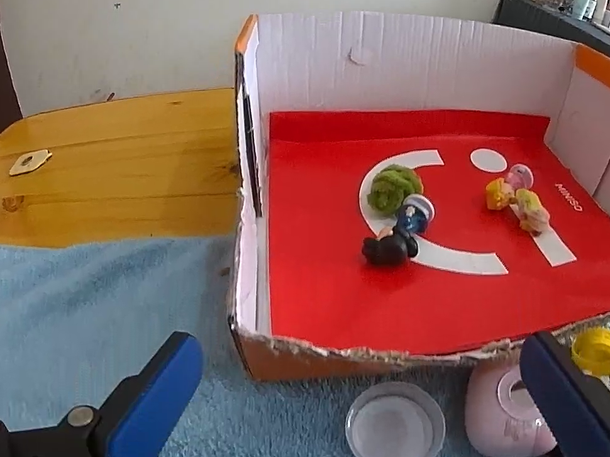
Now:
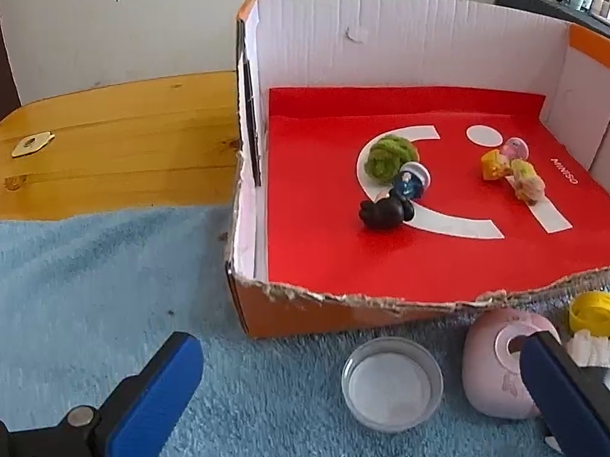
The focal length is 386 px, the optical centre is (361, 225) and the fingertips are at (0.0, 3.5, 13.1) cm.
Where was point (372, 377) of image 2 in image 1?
[375, 421]
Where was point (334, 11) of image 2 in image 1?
[336, 32]
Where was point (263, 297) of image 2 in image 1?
[267, 350]
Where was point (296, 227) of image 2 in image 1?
[298, 264]
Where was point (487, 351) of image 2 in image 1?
[489, 395]
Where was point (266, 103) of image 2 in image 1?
[266, 127]
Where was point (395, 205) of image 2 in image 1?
[399, 242]
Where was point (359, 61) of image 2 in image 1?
[361, 83]
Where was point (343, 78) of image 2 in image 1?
[345, 102]
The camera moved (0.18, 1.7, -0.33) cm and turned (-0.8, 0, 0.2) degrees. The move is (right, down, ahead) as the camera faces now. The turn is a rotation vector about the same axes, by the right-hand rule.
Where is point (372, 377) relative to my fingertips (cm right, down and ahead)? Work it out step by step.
Same point in image 1: (375, 421)
Lens distortion: too large to triangulate
Depth by eye ~ 15.3 cm
Right of the camera ~ 0.5 cm
Down from the camera ~ 6.4 cm
From the fingertips = (right, down, depth) - fingertips = (0.5, 6.4, 15.3) - (0.0, 3.5, 13.1) = (0.5, 2.9, 2.2) cm
Between the fingers? no
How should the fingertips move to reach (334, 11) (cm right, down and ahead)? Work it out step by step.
Same point in image 1: (336, 32)
Lens distortion: too large to triangulate
Depth by eye ~ 25.8 cm
Right of the camera ~ -2.0 cm
Down from the camera ~ -16.0 cm
From the fingertips = (right, down, depth) - fingertips = (-2.0, -16.0, 25.8) - (0.0, 3.5, 13.1) = (-2.0, -19.5, 12.7) cm
Between the fingers? no
